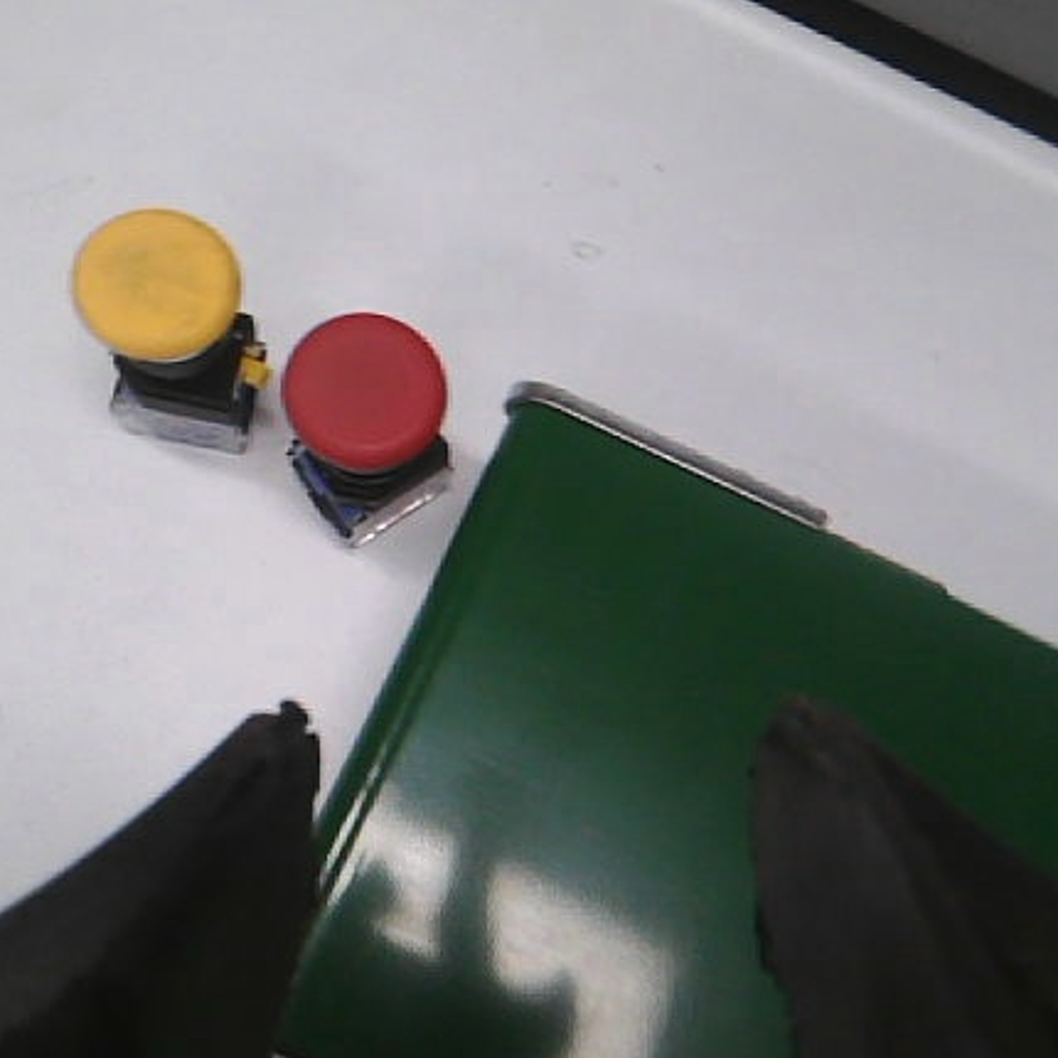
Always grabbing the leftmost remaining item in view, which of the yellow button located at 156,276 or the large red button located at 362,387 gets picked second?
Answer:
the large red button
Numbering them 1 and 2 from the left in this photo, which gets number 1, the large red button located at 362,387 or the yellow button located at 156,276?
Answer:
the yellow button
